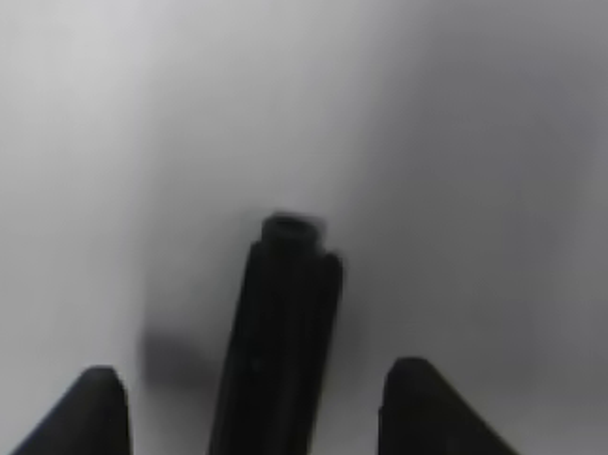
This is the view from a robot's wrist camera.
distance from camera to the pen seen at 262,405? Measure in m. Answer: roughly 0.127 metres
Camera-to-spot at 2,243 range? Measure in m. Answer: roughly 0.129 metres
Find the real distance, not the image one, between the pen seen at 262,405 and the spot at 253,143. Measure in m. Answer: roughly 0.036 metres
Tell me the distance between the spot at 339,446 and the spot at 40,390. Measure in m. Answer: roughly 0.046 metres
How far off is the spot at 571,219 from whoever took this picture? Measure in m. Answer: roughly 0.126 metres
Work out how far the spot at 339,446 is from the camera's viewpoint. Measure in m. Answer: roughly 0.141 metres
